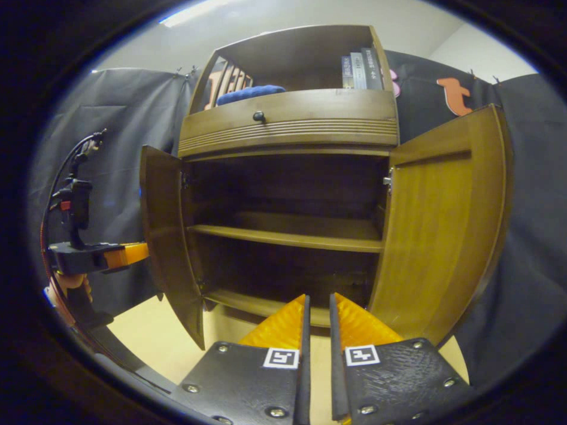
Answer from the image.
Depth to the surface at (x=272, y=335), please.
0.086 meters
Is the blue cloth at (x=251, y=93) nearer the camera than the surface at (x=344, y=94) is?
no
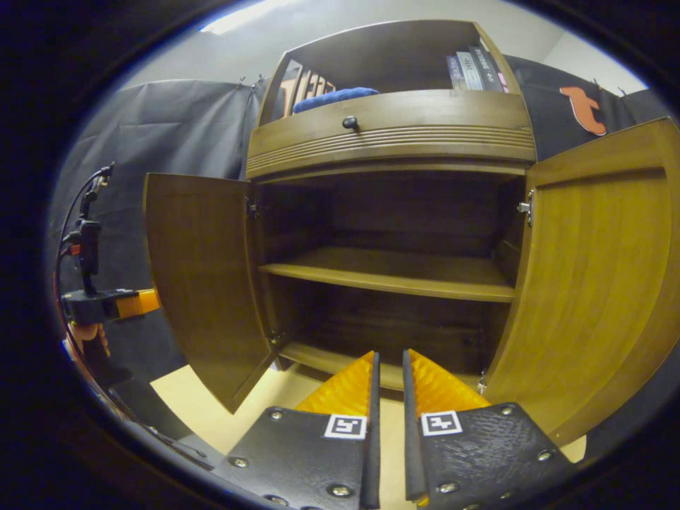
Depth to the surface at (x=391, y=120), please.
0.286 meters
Is the surface at (x=494, y=251) nearer the camera than the wooden shoe cabinet at (x=392, y=134) is?
no
